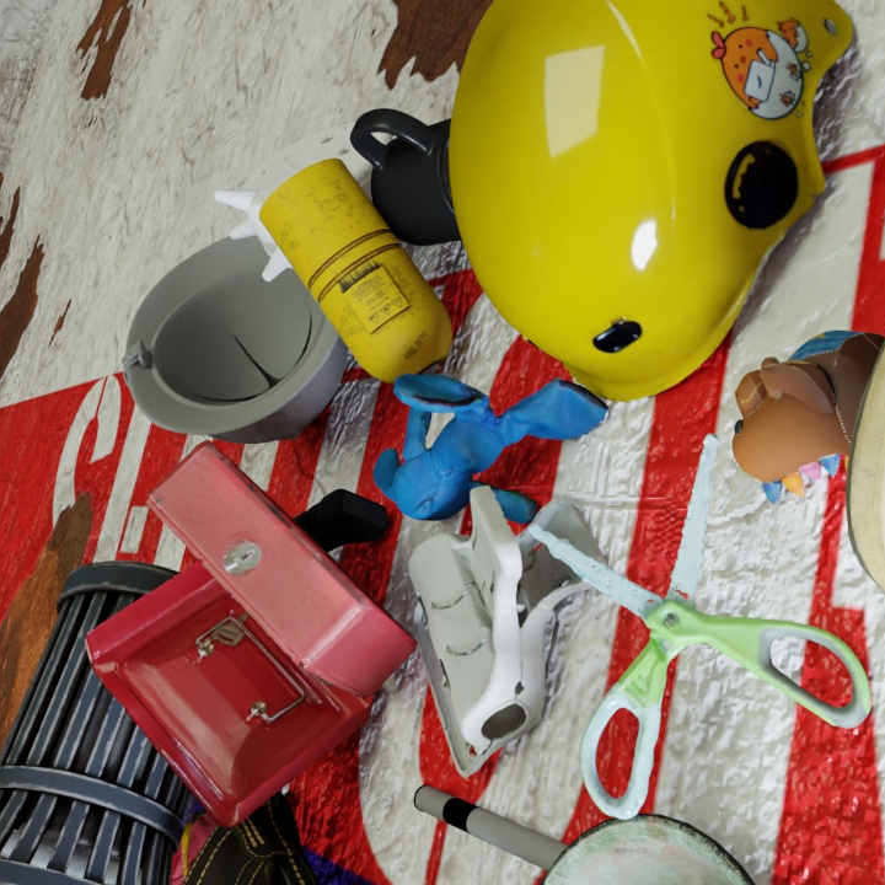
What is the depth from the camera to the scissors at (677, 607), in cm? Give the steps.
Edges: (706, 437), (851, 728)
Real size across the view ≈ 14.0 cm
Apparent size = √((851 - 706)² + (728 - 437)²) = 325 px
Focal length ≈ 1130 px
Depth = focal length · real size / apparent size = 1130 · 14.0 / 325 = 48.7 cm
